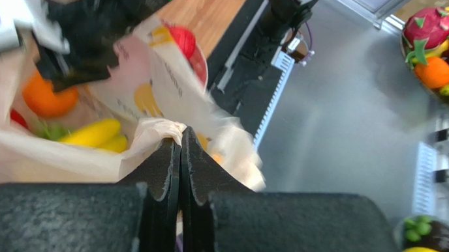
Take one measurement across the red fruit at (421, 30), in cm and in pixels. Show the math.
Real span ~ 8.9 cm
Edges: (408, 19), (438, 44)
Span in the image = sqrt((438 - 408)**2 + (44 - 19)**2) = 39 px
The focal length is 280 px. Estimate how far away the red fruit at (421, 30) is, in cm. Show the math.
Depth = focal length * real span / span in the image = 280 * 8.9 / 39 = 63.9 cm
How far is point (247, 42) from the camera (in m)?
0.611
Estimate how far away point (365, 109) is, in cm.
62.3
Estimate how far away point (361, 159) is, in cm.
56.6
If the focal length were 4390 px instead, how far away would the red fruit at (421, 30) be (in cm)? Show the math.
Depth = focal length * real span / span in the image = 4390 * 8.9 / 39 = 1001.8 cm
